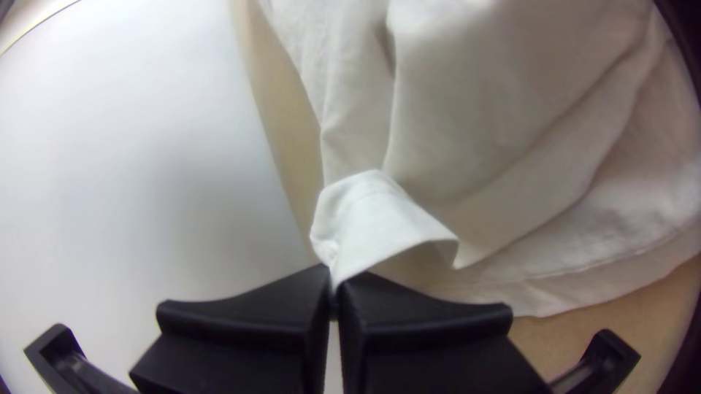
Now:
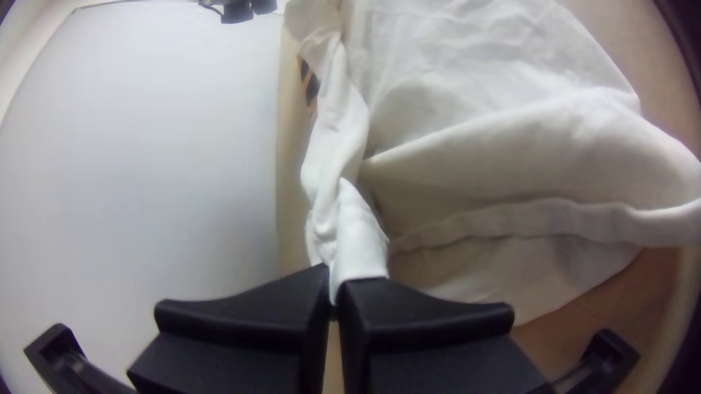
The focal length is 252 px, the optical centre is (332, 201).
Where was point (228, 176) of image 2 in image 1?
[193, 138]
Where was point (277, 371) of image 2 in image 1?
on the gripper
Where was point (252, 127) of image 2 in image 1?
[208, 74]
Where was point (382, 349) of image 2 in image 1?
on the gripper
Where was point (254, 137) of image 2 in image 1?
[214, 83]
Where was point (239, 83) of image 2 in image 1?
[181, 36]
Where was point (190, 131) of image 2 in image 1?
[134, 105]
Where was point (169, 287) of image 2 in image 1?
hidden
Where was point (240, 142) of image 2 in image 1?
[198, 94]
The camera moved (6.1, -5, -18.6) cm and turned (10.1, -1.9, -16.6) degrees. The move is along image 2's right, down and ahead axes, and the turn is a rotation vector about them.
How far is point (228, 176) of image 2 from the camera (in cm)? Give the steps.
In image 1: (193, 138)
Lens distortion: too large to triangulate
Depth ≈ 66.3 cm
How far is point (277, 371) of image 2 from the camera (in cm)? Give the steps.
In image 1: it moves with the camera, so can't triangulate
Depth ≈ 3.2 cm
